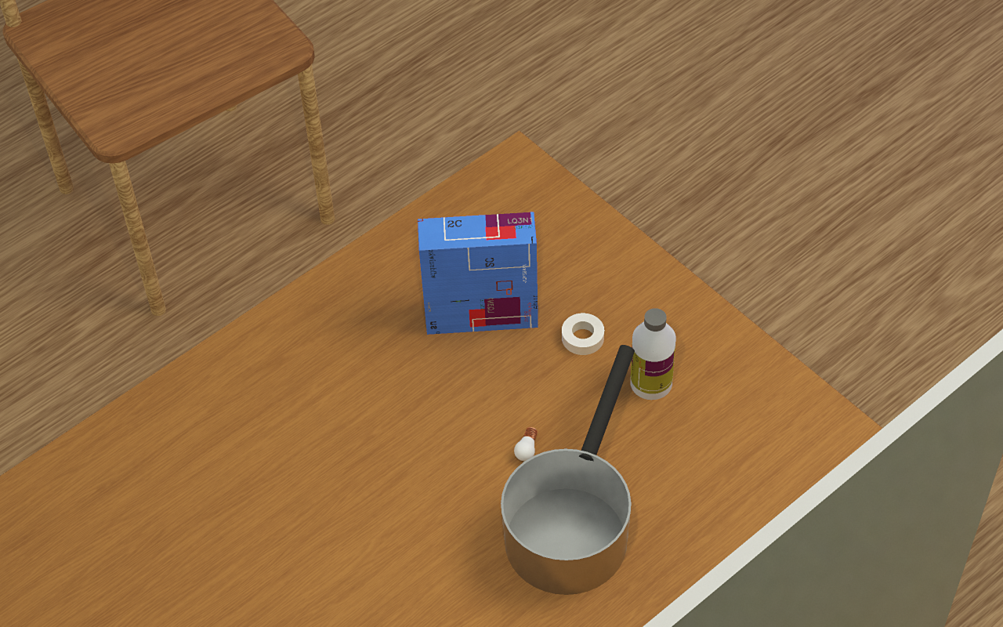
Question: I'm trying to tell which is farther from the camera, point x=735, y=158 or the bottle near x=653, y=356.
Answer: The farther one is point x=735, y=158.

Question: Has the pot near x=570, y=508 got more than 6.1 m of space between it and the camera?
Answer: No

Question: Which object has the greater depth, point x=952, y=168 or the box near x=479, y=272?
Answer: Point x=952, y=168 is the farther one.

